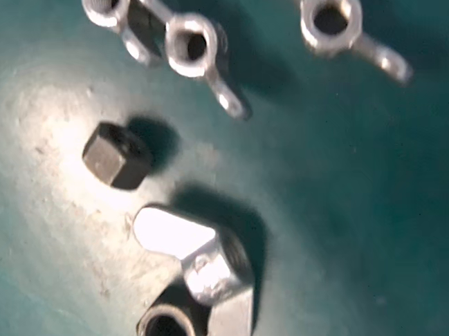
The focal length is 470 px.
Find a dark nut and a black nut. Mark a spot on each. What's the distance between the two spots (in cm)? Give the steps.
Dark nut: pixel (168, 335), depth ≈ 15.9 cm
Black nut: pixel (115, 156), depth ≈ 14.5 cm
Offset in the image plane ≈ 6.0 cm
Depth offset = 15.9 - 14.5 = 1.4 cm
Total distance = √(offset in the image plane² + depth offset²) = √(6.0² + 1.4²) = 6.2 cm
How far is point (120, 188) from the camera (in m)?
0.150
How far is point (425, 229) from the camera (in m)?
0.144
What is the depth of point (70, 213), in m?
0.172
